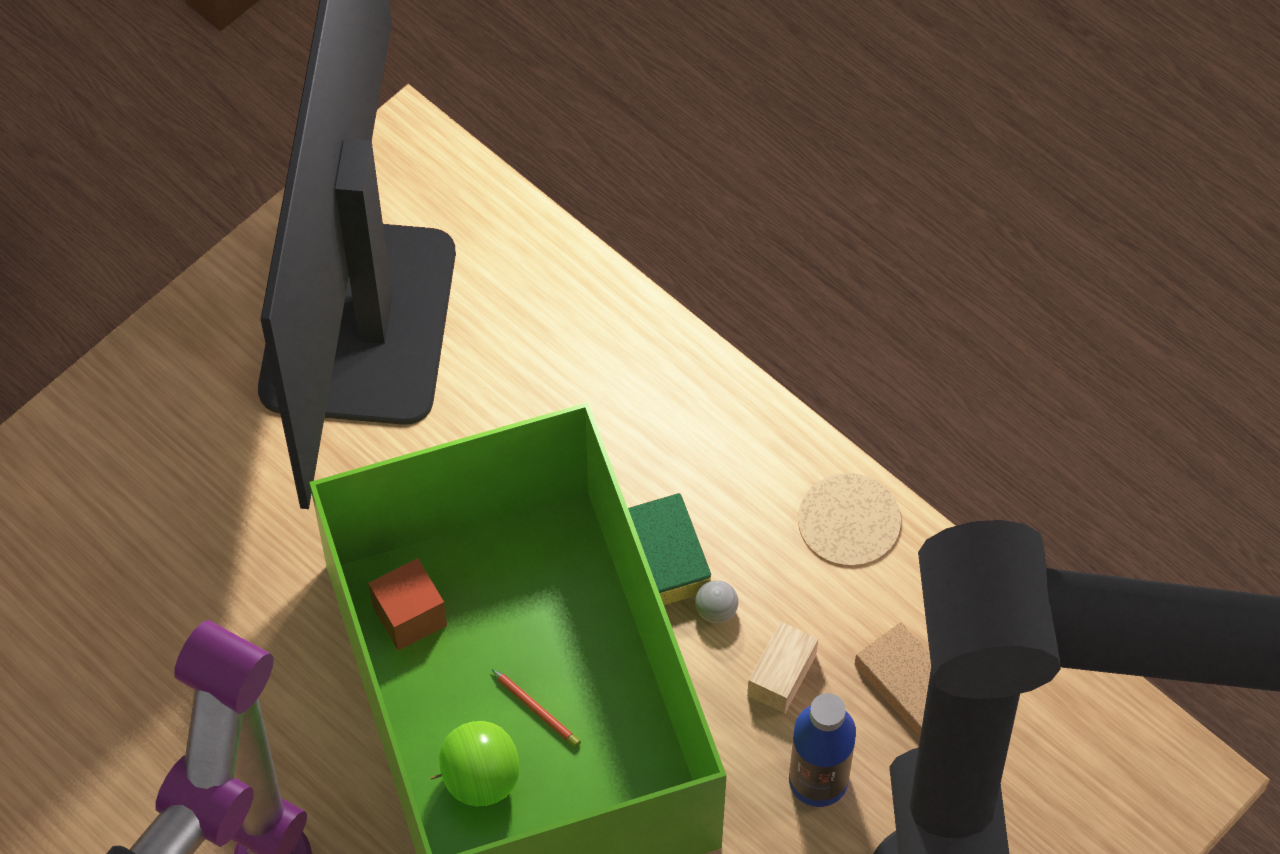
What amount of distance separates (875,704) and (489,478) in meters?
0.409

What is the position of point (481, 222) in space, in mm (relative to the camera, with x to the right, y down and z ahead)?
(-158, -203, 3063)

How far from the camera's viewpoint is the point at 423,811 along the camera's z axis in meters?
2.759

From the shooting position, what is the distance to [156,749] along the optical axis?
2791 mm

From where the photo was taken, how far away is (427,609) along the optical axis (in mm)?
2799

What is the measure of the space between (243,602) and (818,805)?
56.6 centimetres

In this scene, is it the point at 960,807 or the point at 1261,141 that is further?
the point at 1261,141

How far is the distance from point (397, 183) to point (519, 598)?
0.480m

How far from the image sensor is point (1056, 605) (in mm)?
2184

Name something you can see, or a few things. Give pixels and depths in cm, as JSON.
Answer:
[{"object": "coaster", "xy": [849, 520], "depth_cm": 289.9}, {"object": "monitor", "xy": [352, 247], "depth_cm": 283.3}]

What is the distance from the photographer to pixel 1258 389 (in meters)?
3.779

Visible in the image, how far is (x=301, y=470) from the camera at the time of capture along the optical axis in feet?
8.882

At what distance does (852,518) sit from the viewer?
2.900 metres

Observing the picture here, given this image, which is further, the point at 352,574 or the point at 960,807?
the point at 352,574

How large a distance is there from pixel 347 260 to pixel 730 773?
1.936 feet

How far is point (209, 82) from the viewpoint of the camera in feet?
13.117

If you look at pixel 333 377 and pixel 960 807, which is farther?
pixel 333 377

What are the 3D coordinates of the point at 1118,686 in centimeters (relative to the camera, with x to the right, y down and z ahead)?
(43.8, 23.8, 282.2)
